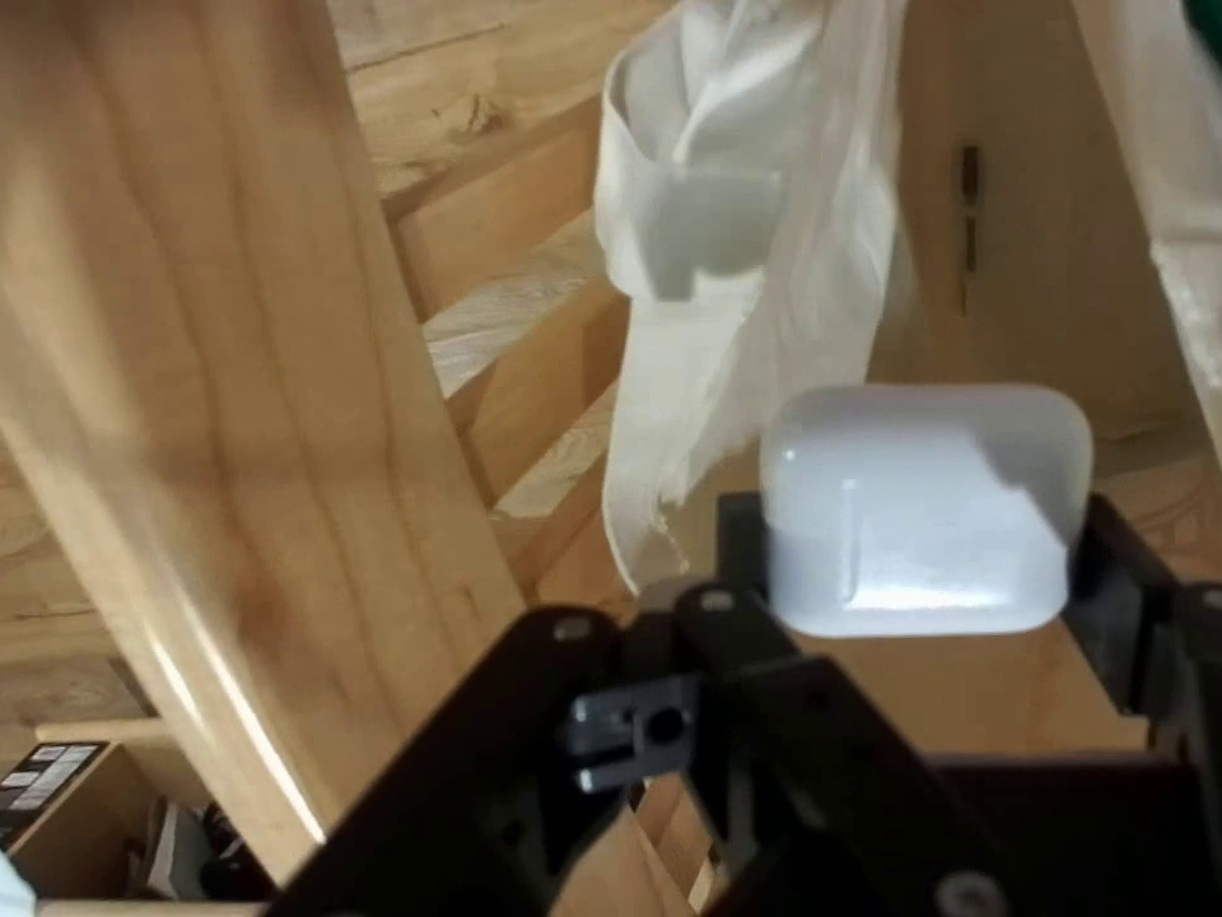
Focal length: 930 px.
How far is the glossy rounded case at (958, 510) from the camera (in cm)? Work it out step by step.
True size ≈ 5.4 cm
Edges: (762, 512), (1089, 509)
Size in pixels = √((1089 - 762)² + (512 - 509)²) = 327 px
Depth = focal length · true size / size in pixels = 930 · 5.4 / 327 = 15.4 cm
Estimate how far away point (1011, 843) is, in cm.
8.6
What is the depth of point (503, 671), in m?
0.107
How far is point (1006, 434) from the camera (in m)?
0.148
